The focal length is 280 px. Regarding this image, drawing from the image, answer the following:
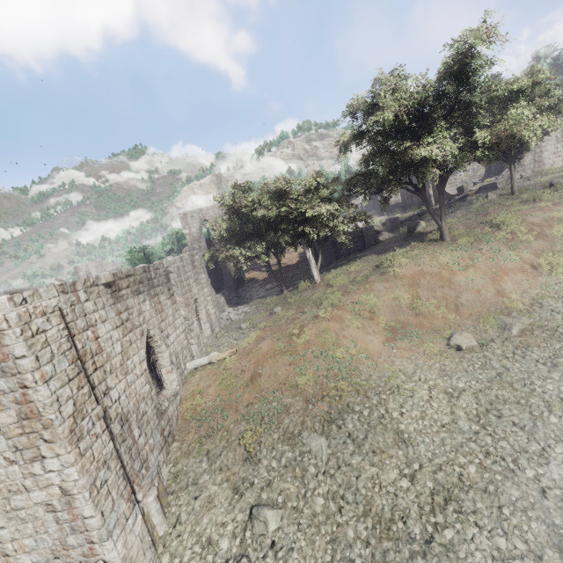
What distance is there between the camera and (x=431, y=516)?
7.75 meters

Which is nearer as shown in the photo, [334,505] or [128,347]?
[334,505]

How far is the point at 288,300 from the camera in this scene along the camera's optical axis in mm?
21016

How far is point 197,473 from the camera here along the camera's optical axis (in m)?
10.5

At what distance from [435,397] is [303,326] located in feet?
21.8

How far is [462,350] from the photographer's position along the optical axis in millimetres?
13211

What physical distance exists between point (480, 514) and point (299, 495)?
5005 millimetres

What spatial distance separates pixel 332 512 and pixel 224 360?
7918 millimetres

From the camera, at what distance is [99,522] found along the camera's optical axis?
7031 millimetres

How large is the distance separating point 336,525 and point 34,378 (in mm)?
8822

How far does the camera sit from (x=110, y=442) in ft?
26.3

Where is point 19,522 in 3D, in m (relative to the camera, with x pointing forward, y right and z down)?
(7.30, -6.78, 6.24)

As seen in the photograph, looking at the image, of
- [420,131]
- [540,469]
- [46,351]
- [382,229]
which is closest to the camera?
[46,351]

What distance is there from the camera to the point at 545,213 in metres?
18.9

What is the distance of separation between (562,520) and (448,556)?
306 cm

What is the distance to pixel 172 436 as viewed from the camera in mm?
11773

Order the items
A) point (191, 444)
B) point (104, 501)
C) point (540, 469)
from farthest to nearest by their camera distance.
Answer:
point (191, 444), point (540, 469), point (104, 501)

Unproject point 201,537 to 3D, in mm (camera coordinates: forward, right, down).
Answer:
(8719, -2466, 7942)

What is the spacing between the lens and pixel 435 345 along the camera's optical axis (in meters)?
13.7

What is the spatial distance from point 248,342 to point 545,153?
124ft

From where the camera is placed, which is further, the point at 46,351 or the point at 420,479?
the point at 420,479

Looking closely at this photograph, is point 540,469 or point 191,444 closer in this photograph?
point 540,469

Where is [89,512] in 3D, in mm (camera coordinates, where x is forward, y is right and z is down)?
(6953, -4748, 5704)
